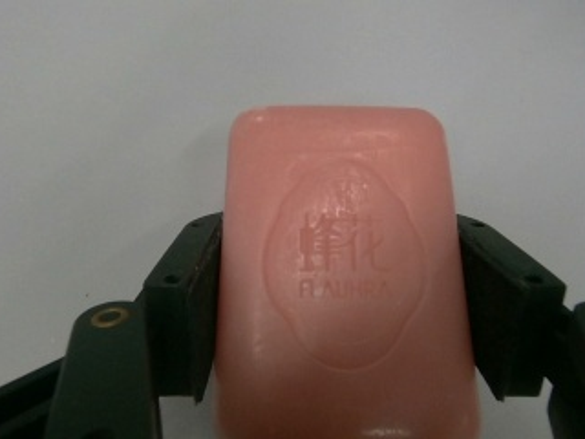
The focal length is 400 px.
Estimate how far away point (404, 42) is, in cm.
13.1
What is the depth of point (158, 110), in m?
0.12
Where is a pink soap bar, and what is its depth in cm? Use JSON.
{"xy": [346, 359], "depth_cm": 7.0}
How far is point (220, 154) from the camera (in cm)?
11.9
